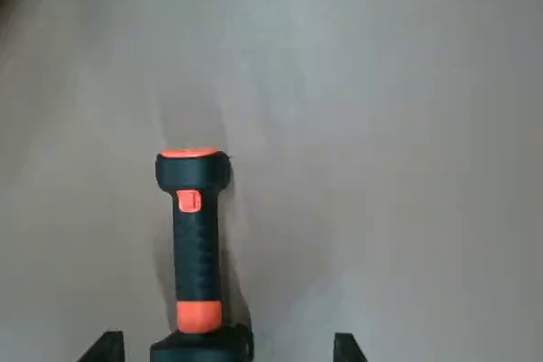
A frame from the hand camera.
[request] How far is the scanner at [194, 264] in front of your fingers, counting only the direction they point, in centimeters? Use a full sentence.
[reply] Depth-wise, along the approach, the scanner at [194, 264] lies in front of the fingers by 8.5 centimeters.
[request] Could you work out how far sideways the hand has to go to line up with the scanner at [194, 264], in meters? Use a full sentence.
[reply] The side-to-side move that centers the gripper on the scanner at [194, 264] is 0.030 meters left.
